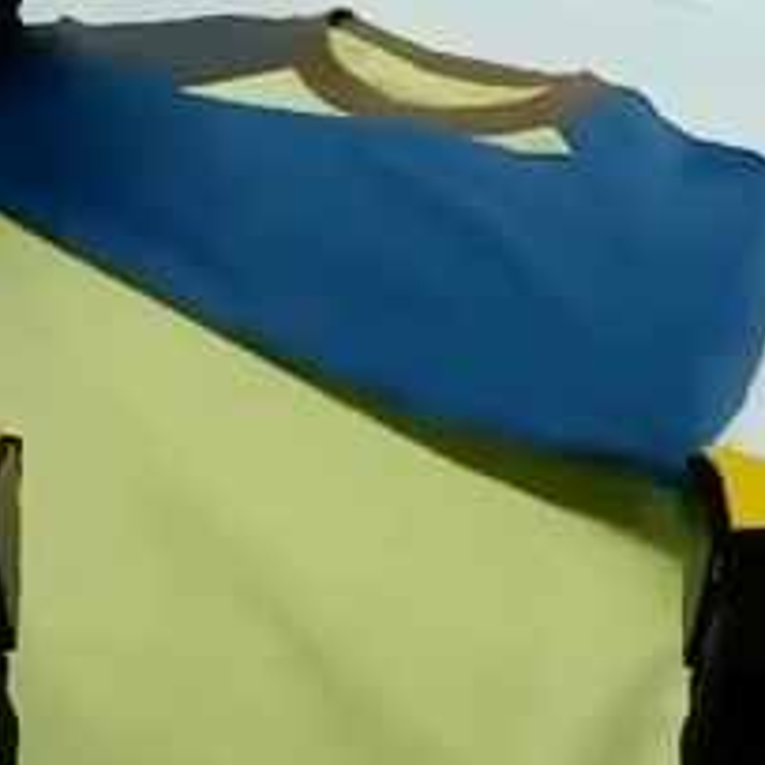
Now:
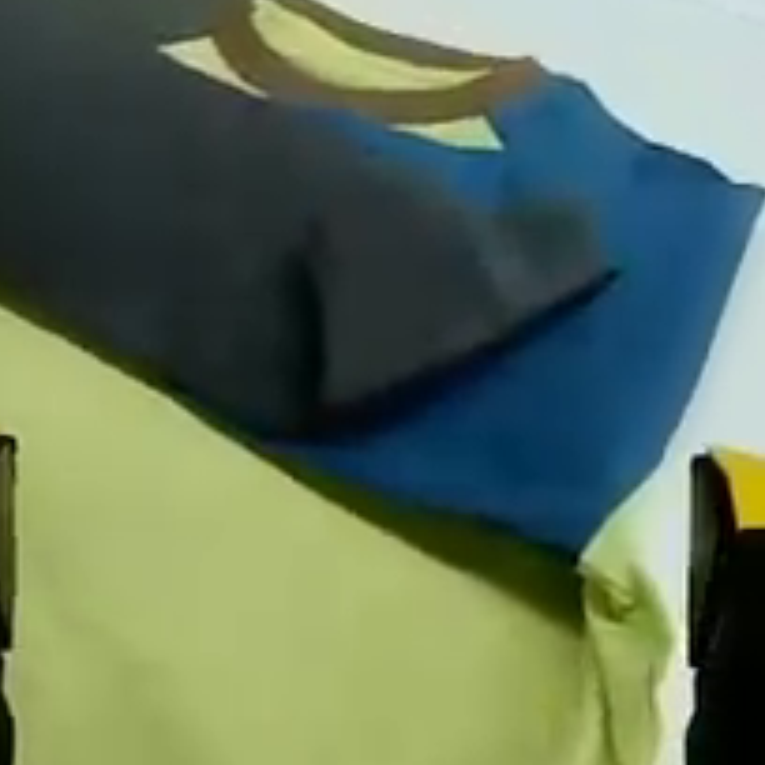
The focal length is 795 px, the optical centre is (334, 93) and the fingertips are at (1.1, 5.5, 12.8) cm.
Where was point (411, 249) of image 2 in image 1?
[500, 243]
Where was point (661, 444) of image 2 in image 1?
[741, 395]
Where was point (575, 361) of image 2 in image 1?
[658, 332]
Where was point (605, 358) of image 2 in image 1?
[684, 328]
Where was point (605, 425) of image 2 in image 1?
[691, 381]
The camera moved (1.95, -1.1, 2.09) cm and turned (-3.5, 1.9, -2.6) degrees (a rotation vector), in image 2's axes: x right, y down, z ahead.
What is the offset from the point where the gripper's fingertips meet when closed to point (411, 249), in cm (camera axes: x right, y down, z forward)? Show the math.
In image 1: (500, 243)
Lens distortion: small
Without the rotation = (500, 243) rotated by (3.5, -1.9, 2.6) degrees = (465, 199)
Disparity in x = 465 − 411 = 54 px
Pixels from centre = 465 − 334 = 131 px
Depth = (focal length × move right − pixels from centre × move ahead) / disparity = (795 × 1.95 − 131 × 2.09) / 54 = (1550.25 − 273.79) / 54 = 1276.46 / 54 = 23.6 cm
Right of the camera = (x − centre x) × depth / focal length = (411 − 334) × 23.6 / 795 = 2.3 cm
Down from the camera = (y − centre y) × depth / focal length = (249 − 93) × 23.6 / 795 = 4.6 cm
Offset = (right, down, depth) − fingertips = (2.3, 4.6, 23.6) − (1.1, 5.5, 12.8) = (1.2, -0.9, 10.8) cm
Is that point where the fingertips would close? no
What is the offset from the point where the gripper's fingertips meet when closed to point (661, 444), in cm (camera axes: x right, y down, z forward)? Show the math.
In image 1: (741, 395)
Lens distortion: significant, but it mostly cancels in the depth
Without the rotation = (741, 395) rotated by (3.5, -1.9, 2.6) degrees = (688, 353)
Disparity in y = 353 − 444 = -91 px
Pixels from centre = 353 − 93 = 260 px
Depth = (focal length × move down − pixels from centre × move ahead) / disparity = (795 × (-1.1) − 260 × 2.09) / (-91) = (-874.5 − 543.4) / (-91) = -1417.9 / (-91) = 15.6 cm
Right of the camera ≈ 7.4 cm
Down from the camera ≈ 7.9 cm
Offset = (right, down, depth) − fingertips = (7.4, 7.9, 15.6) − (1.1, 5.5, 12.8) = (6.3, 2.4, 2.8) cm
Is that point where the fingertips would close? no
